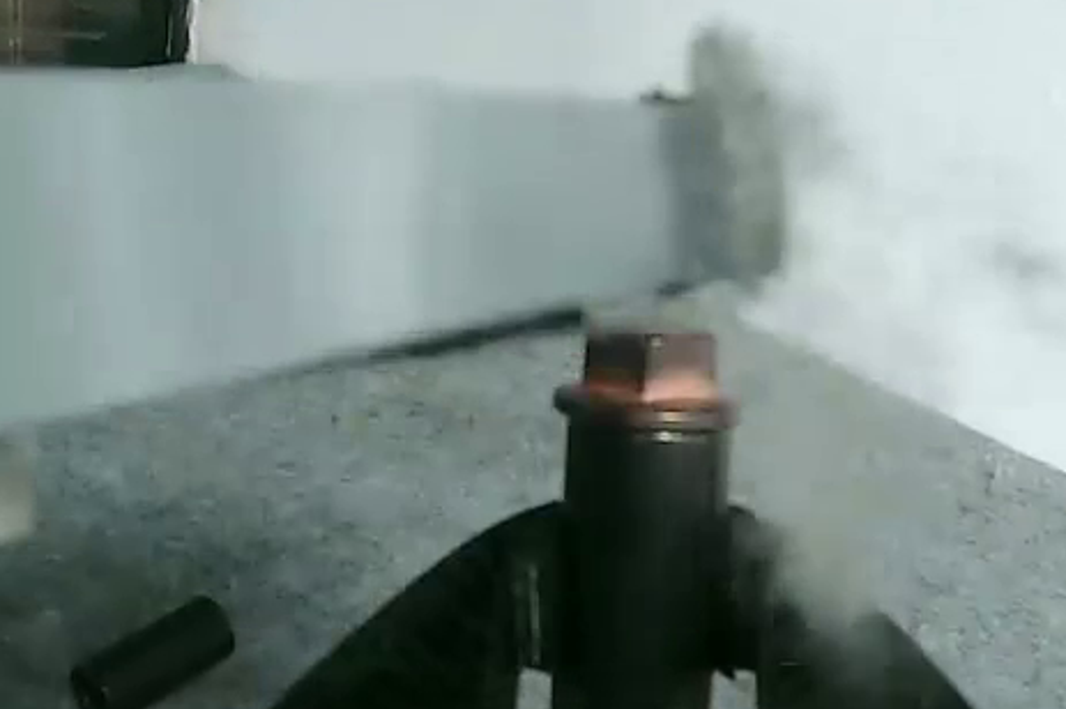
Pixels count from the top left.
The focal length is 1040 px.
Input: When the wrist drifts left in the image from above the loose sleeve at pixel (153, 657), is it going away from or toward the bolt at pixel (652, 369)?
Output: away from
Input: Moving the center of a region of interest from the loose sleeve at pixel (153, 657) over to the bolt at pixel (652, 369), is the horizontal move to the left or right?
Output: right
Input: If the screen darkens row by row starting at the bottom, which of the loose sleeve at pixel (153, 657) or the bolt at pixel (652, 369) goes dark first?
Output: the loose sleeve
